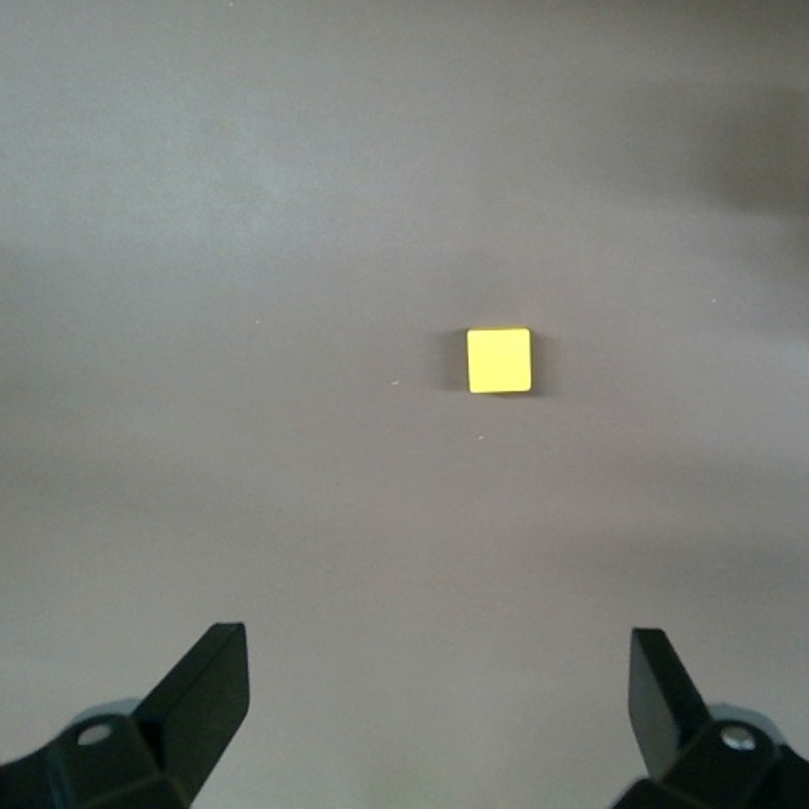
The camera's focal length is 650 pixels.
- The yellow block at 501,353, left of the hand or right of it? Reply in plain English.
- The answer is right.
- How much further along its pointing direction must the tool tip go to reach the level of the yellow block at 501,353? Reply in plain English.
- Roughly 14.5 in.
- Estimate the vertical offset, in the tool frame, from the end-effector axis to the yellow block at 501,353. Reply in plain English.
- The yellow block at 501,353 is 2.4 in up.
